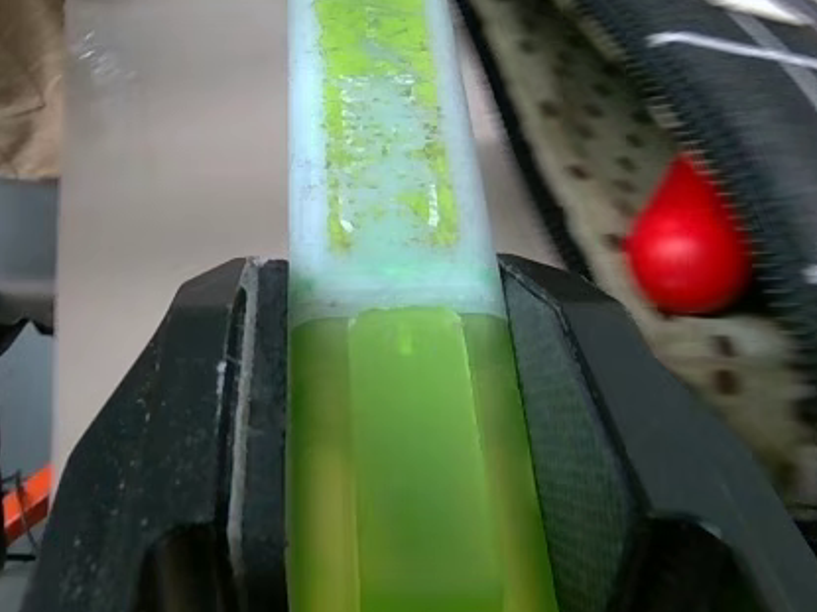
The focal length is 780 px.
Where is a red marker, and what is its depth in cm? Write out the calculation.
Position in the image: (686, 248)
Edges: (651, 200), (725, 306)
Apparent size = sqrt((725 - 651)^2 + (306 - 200)^2) = 129 px
Actual size: about 2.0 cm
Distance = focal length * actual size / apparent size = 780 * 2.0 / 129 = 12.1 cm
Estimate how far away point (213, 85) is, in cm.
26.1
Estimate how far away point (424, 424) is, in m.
0.07
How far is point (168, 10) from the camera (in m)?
0.29
